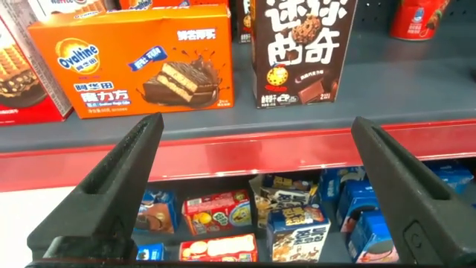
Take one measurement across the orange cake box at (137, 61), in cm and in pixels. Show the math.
Actual size ~ 17.5 cm
Endpoints: (49, 67), (230, 55)
Size in the image = sqrt((230 - 49)**2 + (67 - 55)**2) = 181 px
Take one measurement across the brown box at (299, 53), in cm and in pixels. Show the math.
Actual size ~ 9.3 cm
Endpoints: (253, 53), (344, 53)
Size in the image = 344 - 253 = 91 px
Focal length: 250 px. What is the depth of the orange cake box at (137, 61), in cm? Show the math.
Depth = focal length * actual size / size in the image = 250 * 17.5 / 181 = 24.2 cm
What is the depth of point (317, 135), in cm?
24.5
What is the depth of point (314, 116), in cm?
26.3
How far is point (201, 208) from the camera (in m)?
0.547
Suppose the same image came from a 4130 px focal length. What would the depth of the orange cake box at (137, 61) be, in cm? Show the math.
Depth = focal length * actual size / size in the image = 4130 * 17.5 / 181 = 399.3 cm
